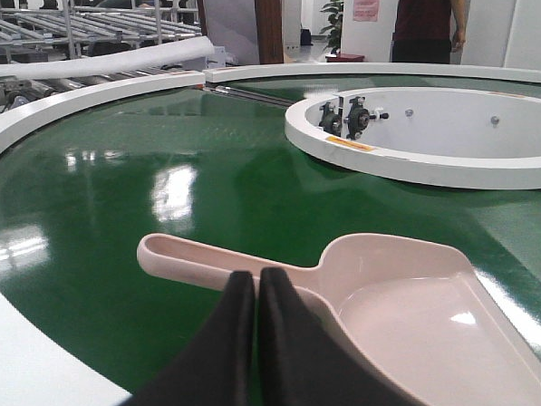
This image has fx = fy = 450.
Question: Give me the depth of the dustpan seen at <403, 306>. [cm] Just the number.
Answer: 38.6

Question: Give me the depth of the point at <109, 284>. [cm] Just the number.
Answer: 40.8

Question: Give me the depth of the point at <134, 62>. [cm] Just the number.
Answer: 166.4

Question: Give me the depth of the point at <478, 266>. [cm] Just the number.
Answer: 44.9

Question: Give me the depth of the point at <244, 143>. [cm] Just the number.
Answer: 81.8

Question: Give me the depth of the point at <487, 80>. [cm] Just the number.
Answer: 153.1

